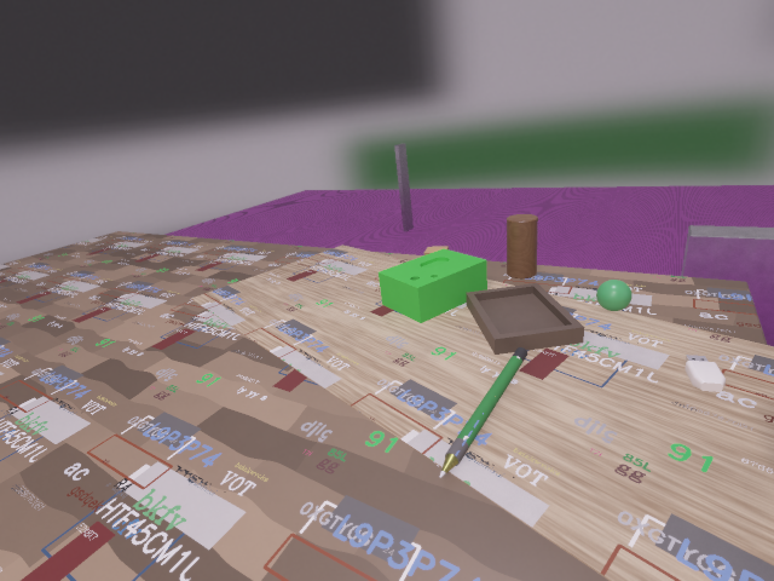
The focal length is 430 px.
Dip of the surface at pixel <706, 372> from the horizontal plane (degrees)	2
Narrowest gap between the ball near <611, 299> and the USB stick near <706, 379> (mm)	81
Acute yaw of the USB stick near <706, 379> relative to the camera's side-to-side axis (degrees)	71
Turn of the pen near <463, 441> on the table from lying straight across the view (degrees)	56
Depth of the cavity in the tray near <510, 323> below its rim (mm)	8
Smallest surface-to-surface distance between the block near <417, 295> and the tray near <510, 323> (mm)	5
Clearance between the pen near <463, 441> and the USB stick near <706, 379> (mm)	109
